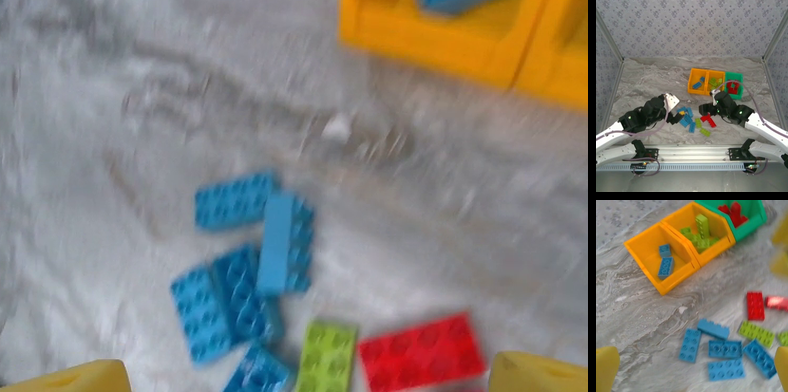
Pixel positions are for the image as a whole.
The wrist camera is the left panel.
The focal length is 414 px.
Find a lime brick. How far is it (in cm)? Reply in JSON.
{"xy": [324, 378], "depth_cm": 24.7}
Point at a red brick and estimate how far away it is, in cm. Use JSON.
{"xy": [421, 355], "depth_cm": 22.2}
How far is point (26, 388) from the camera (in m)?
0.08
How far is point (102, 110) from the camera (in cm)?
40.3
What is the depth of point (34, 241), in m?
0.39
